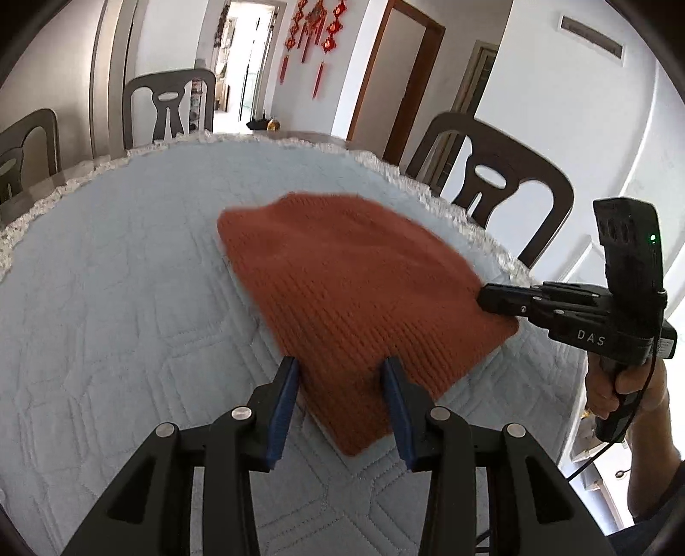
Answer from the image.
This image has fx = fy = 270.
What's the camera depth reading for the folded rust-orange knit garment at column 347, row 295?
Roughly 15.0 centimetres from the viewpoint.
What's the z-distance of the surface at column 378, row 366 from the camera?
It's 12.2 centimetres away.
For the surface at column 320, row 447 and the surface at column 495, row 445, whose distance to the camera is larger?
The surface at column 320, row 447 is deeper.
What distance separates the surface at column 419, row 93 from the camera?
The surface at column 419, row 93 sits about 236.0 centimetres away.
The surface at column 238, row 201 is how far from the camera?
I'd say 27.3 centimetres.
camera to the surface at column 302, row 135 distance pls
Roughly 58.5 centimetres from the viewpoint.
